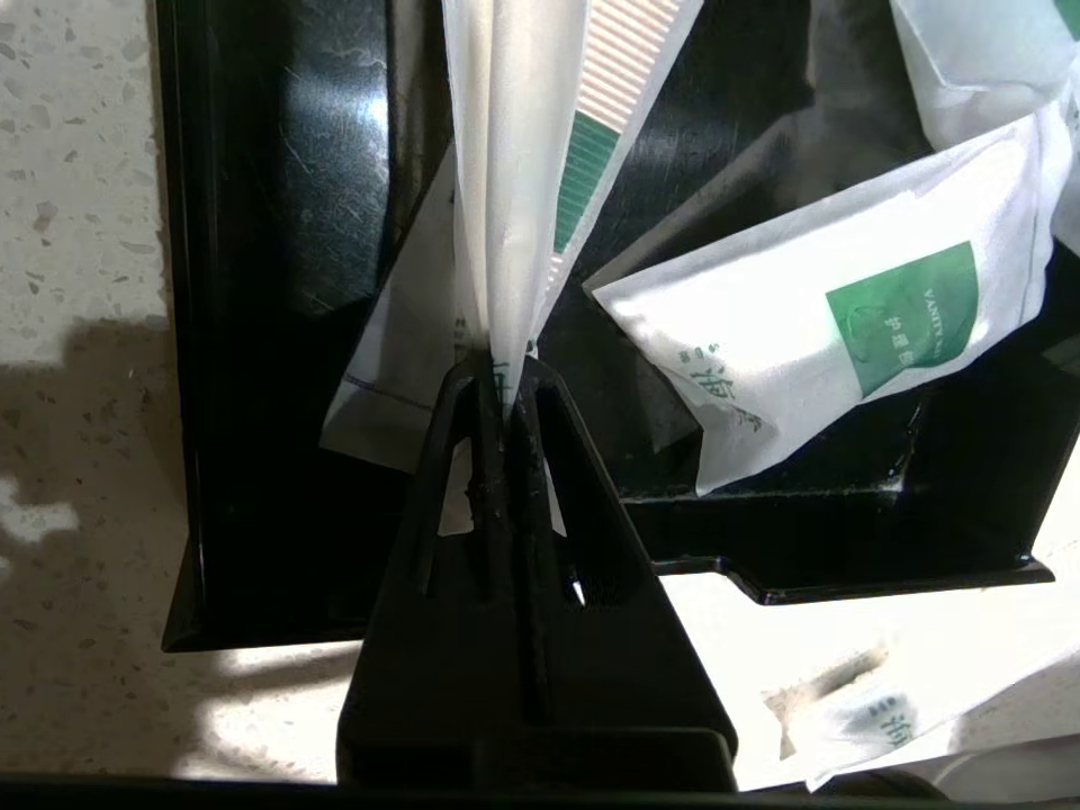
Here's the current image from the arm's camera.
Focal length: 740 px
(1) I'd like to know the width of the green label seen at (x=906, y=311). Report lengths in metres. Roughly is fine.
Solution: Something like 0.03m.
